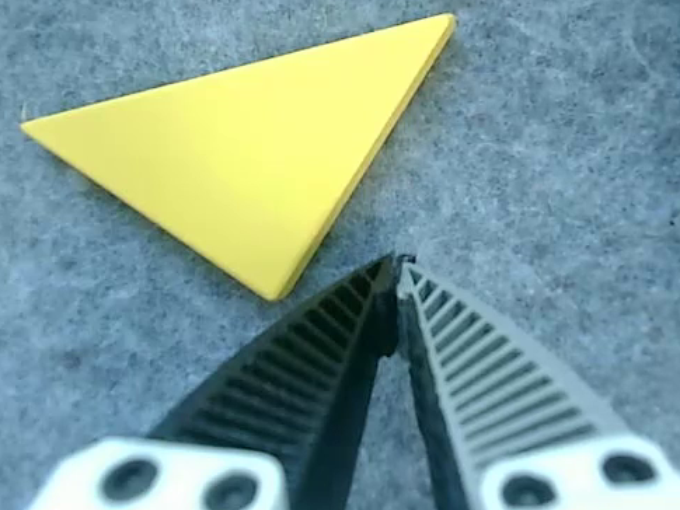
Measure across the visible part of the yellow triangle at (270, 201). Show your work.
Physical size ≈ 4.5 cm
Opposite edges: (236, 68), (293, 285)
Apparent size = √((293 − 236)² + (285 − 68)²) = 224 px
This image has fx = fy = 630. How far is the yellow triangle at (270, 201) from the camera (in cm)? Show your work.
Distance = focal length × physical size / apparent size = 630 × 4.5 / 224 = 12.7 cm
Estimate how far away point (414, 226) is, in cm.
12.9
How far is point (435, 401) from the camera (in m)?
0.087
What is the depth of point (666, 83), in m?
0.125
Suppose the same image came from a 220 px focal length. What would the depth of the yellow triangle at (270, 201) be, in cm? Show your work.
Distance = focal length × physical size / apparent size = 220 × 4.5 / 224 = 4.4 cm
